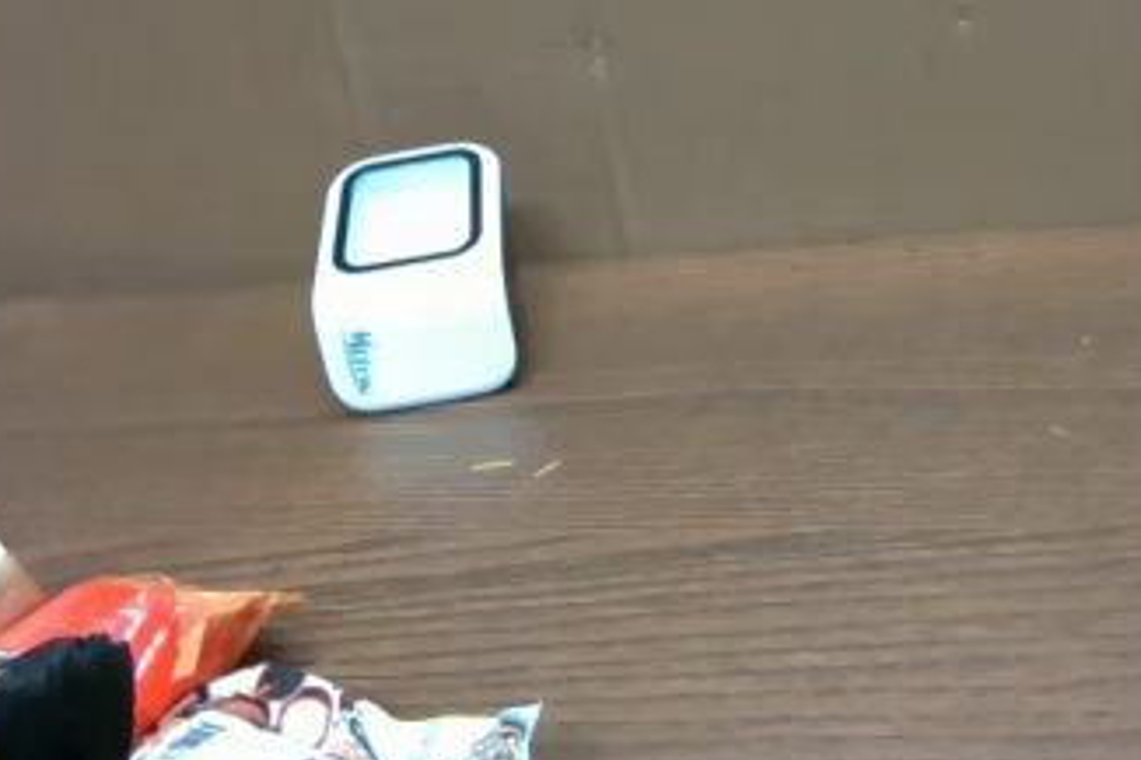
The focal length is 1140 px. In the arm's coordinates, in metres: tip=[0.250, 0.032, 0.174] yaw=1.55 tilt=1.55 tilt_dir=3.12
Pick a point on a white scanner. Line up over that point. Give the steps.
White scanner: pixel (418, 281)
Going straight down, the gripper lands: below the picture
Gap right in the picture: about -0.138 m
Gap up in the picture: about 0.400 m
Picture right, in the arm's axes = (cos(yaw), sin(yaw)) = (cos(1.55), sin(1.55)) = (0.021, 1.000)
Picture up, in the arm's axes = (-sin(yaw), cos(yaw)) = (-1.000, 0.021)
Move = gap right * picture right + gap up * picture up = -0.138 * (0.021, 1.000) + 0.400 * (-1.000, 0.021) = (-0.403, -0.130) m
Target = tip + move = (0.250, 0.032) + (-0.403, -0.130) = (-0.153, -0.098) m
Length of the move = sqrt((-0.403)^2 + (-0.130)^2) = 0.423 m
Already lined up (within 0.02 m)? 0.423 >= 0.02, so no
